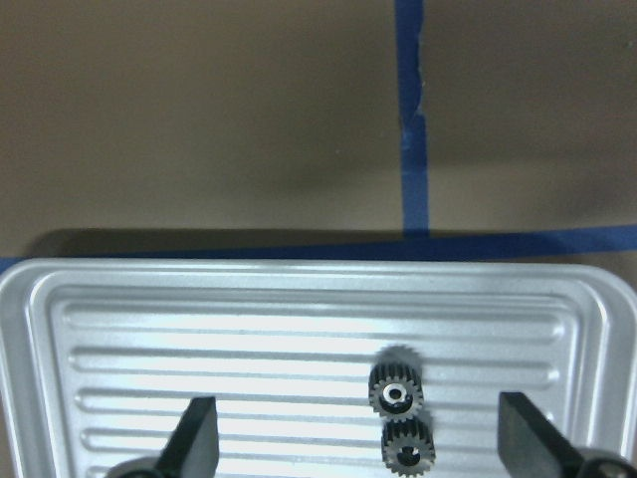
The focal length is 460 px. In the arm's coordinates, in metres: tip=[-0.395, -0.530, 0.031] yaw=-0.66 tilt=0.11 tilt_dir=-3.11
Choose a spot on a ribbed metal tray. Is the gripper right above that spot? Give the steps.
Ribbed metal tray: at (109, 343)
Going straight down, the gripper lands at: (356, 368)
Gap right in the picture ~ -0.107 m
Gap up in the picture ~ 0.009 m
Picture right, in the arm's axes = (cos(yaw), sin(yaw)) = (cos(-0.66), sin(-0.66)) = (0.790, -0.613)
Picture up, in the arm's axes = (-sin(yaw), cos(yaw)) = (0.613, 0.790)
Move = gap right * picture right + gap up * picture up = -0.107 * (0.790, -0.613) + 0.009 * (0.613, 0.790) = (-0.079, 0.073) m
Target = tip + move = (-0.395, -0.530) + (-0.079, 0.073) = (-0.474, -0.457) m
Length of the move = sqrt((-0.079)**2 + 0.073**2) = 0.108 m
Lined up (within 0.02 m)? 0.108 >= 0.02, so no
